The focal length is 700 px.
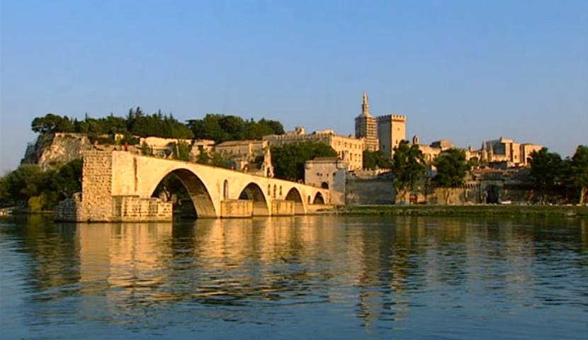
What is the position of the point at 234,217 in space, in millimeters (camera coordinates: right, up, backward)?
(-5589, -4451, -66562)

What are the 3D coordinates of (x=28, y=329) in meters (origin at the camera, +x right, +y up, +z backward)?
(-4.52, -2.71, -11.99)

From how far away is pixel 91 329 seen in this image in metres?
11.9

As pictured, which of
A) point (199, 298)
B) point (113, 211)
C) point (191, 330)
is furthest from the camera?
point (113, 211)

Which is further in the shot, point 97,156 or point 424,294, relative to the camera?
point 97,156

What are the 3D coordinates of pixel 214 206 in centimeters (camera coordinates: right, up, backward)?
(-713, -327, -6306)

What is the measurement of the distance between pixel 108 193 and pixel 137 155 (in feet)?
12.0

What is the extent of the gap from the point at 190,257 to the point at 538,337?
1495 centimetres

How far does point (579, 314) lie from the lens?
1338 centimetres

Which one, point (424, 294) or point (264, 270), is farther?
point (264, 270)

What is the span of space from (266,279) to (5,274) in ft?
23.6

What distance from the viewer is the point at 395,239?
35500mm

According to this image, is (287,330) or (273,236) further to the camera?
(273,236)

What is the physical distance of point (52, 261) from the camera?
22625mm

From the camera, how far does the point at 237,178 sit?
227ft

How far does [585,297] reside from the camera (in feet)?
51.2

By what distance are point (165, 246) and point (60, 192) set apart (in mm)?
53992

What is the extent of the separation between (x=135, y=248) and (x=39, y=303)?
12864mm

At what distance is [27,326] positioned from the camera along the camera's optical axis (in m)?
12.2

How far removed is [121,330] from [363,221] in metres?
52.2

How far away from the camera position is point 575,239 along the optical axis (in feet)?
116

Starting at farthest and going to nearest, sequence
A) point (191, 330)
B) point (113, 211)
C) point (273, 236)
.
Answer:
point (113, 211), point (273, 236), point (191, 330)

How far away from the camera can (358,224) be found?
2210 inches
